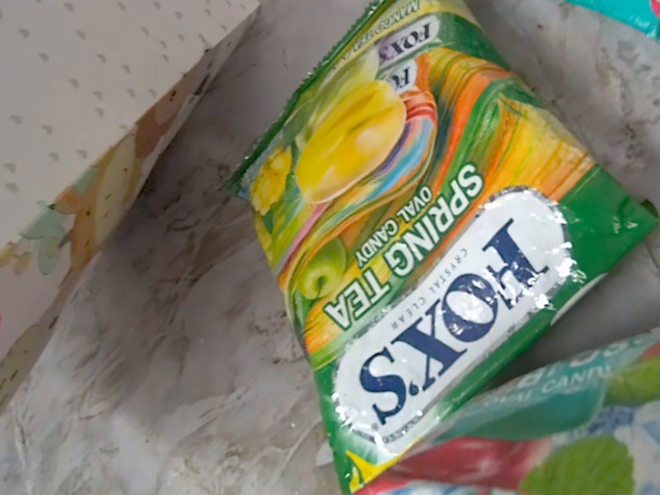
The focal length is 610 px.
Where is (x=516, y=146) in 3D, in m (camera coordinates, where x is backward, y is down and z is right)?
(-0.178, -0.029, 0.057)

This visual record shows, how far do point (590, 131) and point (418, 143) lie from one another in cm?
5.9

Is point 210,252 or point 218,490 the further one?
point 210,252

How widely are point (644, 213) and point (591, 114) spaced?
0.052 meters

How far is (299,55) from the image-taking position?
316 mm

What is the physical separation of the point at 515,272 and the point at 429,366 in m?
0.043

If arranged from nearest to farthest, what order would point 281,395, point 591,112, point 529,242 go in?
point 529,242
point 591,112
point 281,395

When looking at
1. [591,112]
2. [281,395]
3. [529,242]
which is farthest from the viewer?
[281,395]

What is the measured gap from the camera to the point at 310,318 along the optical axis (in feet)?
0.749

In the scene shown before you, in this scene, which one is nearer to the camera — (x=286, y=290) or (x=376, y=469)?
(x=376, y=469)

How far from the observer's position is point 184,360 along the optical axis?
1.103 feet

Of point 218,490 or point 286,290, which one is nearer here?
point 286,290

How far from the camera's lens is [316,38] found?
12.13 inches

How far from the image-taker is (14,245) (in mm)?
226

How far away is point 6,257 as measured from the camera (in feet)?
0.737

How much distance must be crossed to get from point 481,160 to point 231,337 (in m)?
0.166

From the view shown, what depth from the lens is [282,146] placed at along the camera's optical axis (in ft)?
0.843

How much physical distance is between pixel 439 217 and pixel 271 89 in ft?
0.512

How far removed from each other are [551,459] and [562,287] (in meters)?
0.079

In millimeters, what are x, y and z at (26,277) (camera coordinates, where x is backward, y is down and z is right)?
(-241, 9, -95)

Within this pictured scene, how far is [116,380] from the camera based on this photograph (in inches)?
14.81

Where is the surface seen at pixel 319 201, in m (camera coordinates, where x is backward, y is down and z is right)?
(-0.232, -0.016, -0.001)

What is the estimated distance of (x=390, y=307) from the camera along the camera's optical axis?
0.209 m
